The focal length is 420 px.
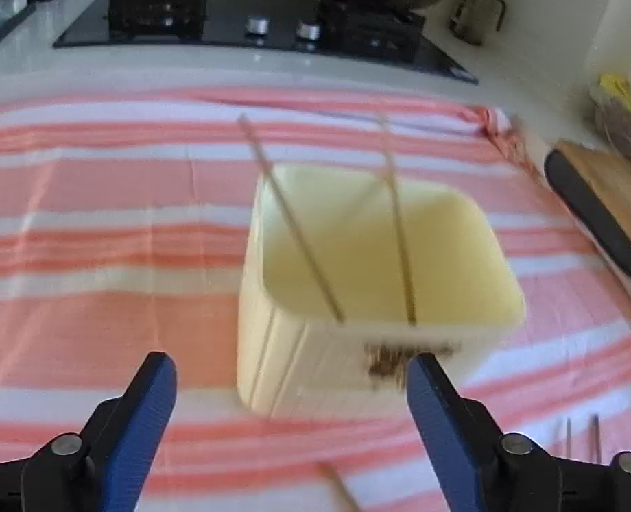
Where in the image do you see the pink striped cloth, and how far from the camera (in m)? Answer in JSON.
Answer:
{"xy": [53, 243], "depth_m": 0.329}

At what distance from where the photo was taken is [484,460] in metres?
0.072

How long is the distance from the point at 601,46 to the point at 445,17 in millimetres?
504

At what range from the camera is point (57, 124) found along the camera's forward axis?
440 millimetres

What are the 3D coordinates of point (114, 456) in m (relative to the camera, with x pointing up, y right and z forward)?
(-0.039, -0.038, 0.068)

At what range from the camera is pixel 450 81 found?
0.687 metres

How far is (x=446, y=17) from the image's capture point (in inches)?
41.47

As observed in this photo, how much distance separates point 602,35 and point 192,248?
3.010 feet

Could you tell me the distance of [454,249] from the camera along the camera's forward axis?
0.297 metres

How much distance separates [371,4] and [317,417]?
2.392ft

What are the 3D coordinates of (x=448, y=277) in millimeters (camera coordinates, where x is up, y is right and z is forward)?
(-16, 97, 300)

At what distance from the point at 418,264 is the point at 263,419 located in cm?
16.1

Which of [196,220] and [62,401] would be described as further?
[196,220]

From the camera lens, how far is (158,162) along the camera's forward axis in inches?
17.15

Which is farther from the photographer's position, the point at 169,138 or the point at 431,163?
the point at 431,163

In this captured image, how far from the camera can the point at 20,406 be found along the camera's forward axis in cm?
22.7

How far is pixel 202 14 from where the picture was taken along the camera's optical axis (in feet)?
2.152

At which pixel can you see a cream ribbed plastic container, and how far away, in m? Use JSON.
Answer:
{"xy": [361, 291], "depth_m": 0.326}

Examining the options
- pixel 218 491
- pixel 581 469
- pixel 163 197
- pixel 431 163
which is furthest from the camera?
pixel 431 163
